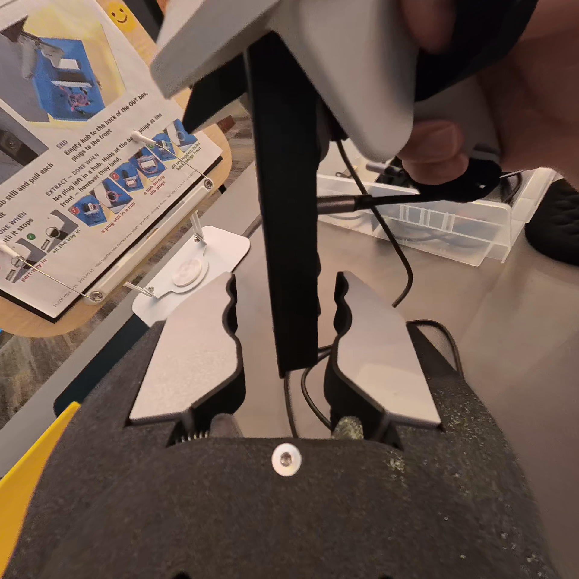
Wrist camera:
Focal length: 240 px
Which object lies further away from the lens, the spot at pixel (312, 574) or the spot at pixel (517, 270)?
Answer:
spot at pixel (517, 270)
In this photo, does the spot at pixel (204, 380) lie less than 30 millimeters from the point the shot was taken from?
Answer:
no
What's the z-distance of the spot at pixel (153, 251) from the camera (mm)? Number only.
Answer:
312
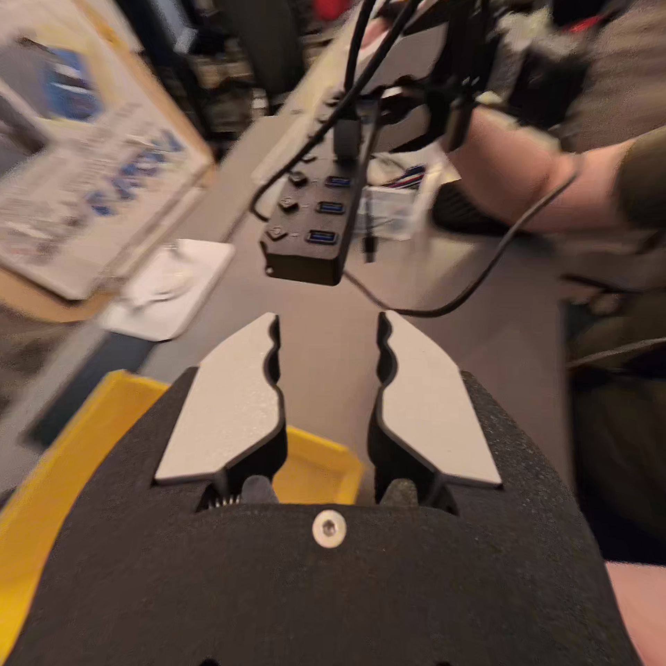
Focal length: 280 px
Which object lies further away from the lens, the spot at pixel (147, 53) or the spot at pixel (136, 329)?
Answer:
spot at pixel (147, 53)
In this photo, does the spot at pixel (380, 230) lie less than 230 millimeters from the point the shot was taken from?
Answer:
no
What's the z-distance of the spot at pixel (210, 34) from the camera (mm)? Number only.
Answer:
2090
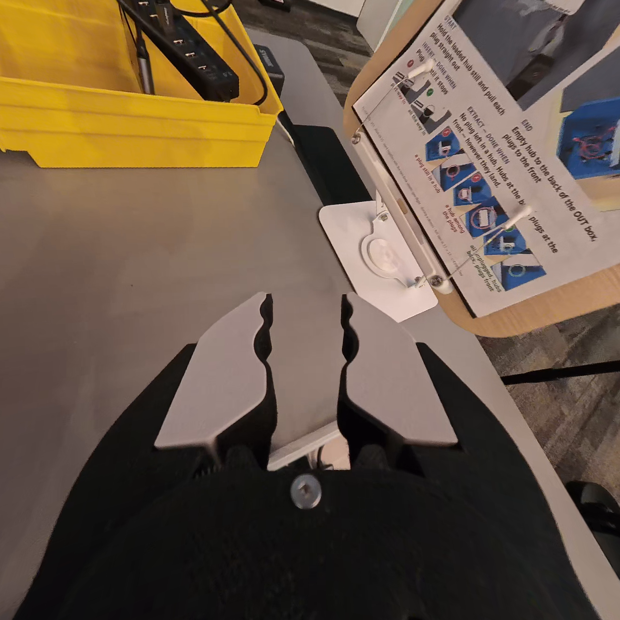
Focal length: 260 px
Which object lies further away from the lens, the spot at pixel (133, 555) or the spot at pixel (609, 318)?
Answer:
spot at pixel (609, 318)
In this photo, does the spot at pixel (459, 69) lie less than 500 millimeters from the point the shot was taken from?
Answer:
yes
What's the z-distance of the spot at pixel (194, 11) from the camera (mm)? Number only.
Answer:
366
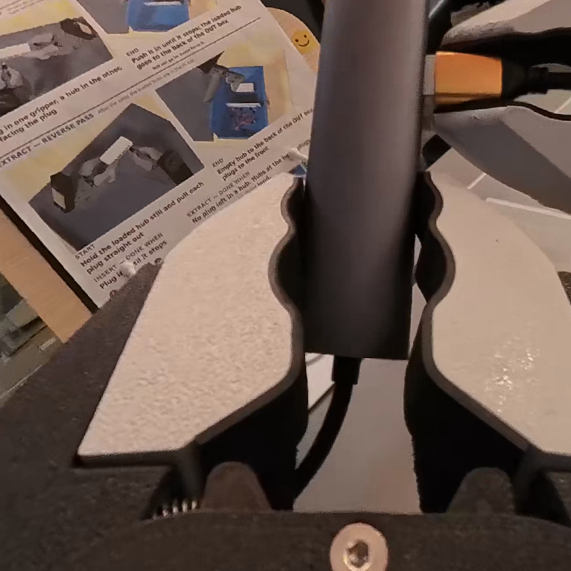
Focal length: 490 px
Which object lies further away from the lens, the spot at pixel (72, 172) or the spot at pixel (565, 467)?
Answer:
spot at pixel (72, 172)
In this photo, does the spot at pixel (460, 510) lie less than 44 millimeters from the point the shot was taken from?
Answer:
no
What's the z-distance of the spot at pixel (452, 32) from the camera (mm)? Number only.
Answer:
119
